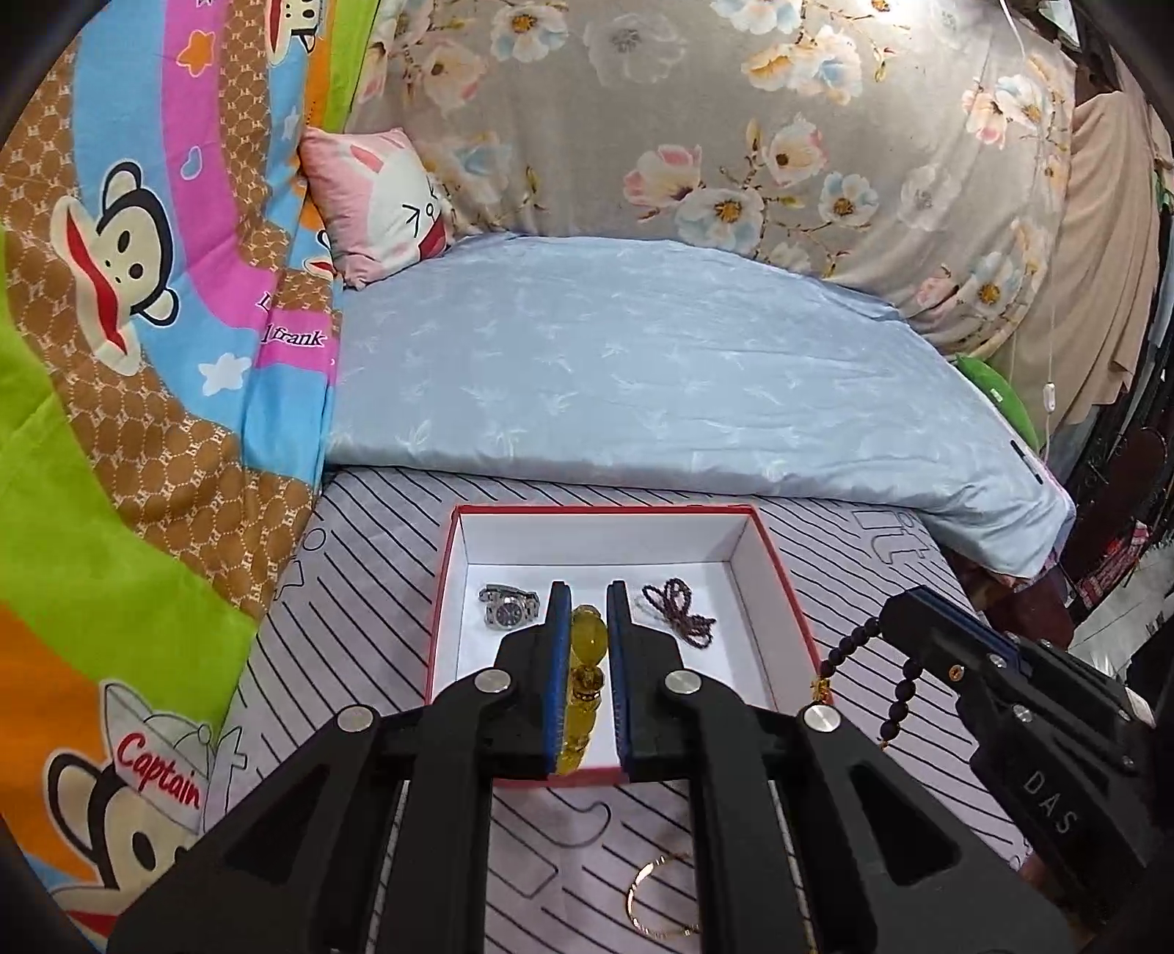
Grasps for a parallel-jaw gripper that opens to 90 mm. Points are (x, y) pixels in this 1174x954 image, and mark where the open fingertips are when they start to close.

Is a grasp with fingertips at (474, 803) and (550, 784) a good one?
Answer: No

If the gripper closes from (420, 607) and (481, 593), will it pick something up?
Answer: Yes

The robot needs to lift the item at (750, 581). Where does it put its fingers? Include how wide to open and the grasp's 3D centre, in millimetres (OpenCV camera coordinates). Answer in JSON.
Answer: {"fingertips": [[420, 583], [485, 590]], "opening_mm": 47, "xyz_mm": [-93, 76, 295]}

